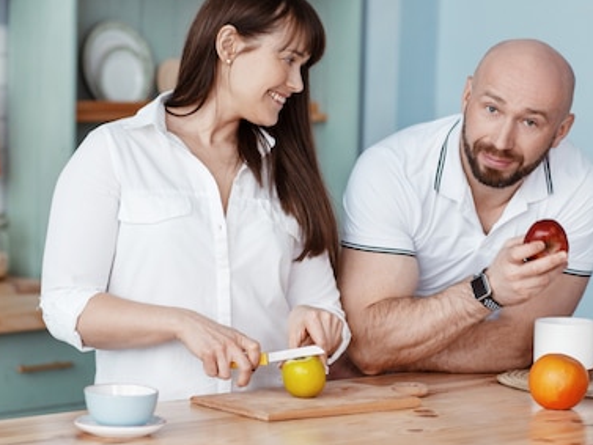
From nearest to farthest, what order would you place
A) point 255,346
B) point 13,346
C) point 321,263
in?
point 255,346 < point 321,263 < point 13,346

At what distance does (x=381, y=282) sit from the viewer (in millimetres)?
2562

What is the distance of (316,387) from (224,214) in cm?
41

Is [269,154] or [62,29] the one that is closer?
[269,154]

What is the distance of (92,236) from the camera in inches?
89.4

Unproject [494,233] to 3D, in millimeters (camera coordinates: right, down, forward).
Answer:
(373, 21, 2648)

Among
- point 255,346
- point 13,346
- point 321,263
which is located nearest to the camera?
point 255,346

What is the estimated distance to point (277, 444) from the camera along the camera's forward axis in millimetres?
1878

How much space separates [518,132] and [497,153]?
53 mm

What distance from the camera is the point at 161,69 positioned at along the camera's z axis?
14.1 ft

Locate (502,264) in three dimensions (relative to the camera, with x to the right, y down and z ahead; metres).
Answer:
(0.34, 0.07, 2.33)

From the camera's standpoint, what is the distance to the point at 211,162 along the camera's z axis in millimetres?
2455

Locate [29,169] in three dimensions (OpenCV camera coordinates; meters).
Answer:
(-0.75, -0.15, 3.99)

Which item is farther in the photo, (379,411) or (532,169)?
(532,169)

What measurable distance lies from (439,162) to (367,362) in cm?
41

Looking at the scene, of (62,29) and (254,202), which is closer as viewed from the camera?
(254,202)

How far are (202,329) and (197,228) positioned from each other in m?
0.28

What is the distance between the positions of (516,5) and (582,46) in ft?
0.95

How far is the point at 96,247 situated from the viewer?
7.47 feet

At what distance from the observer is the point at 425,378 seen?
97.7 inches

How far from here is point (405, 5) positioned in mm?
4688

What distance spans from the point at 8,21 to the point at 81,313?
202cm

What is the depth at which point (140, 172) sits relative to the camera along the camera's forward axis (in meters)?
2.33
